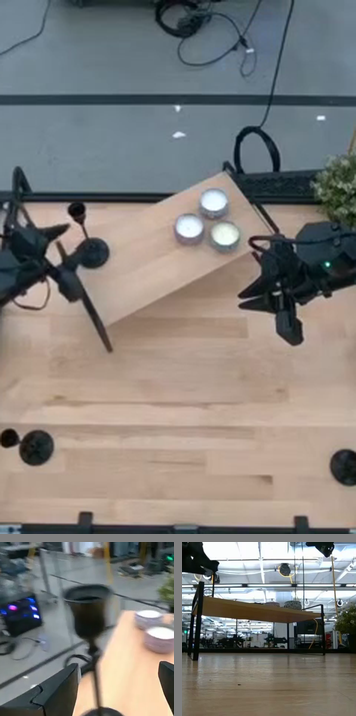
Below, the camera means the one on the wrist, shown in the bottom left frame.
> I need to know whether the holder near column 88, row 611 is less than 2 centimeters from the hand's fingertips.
no
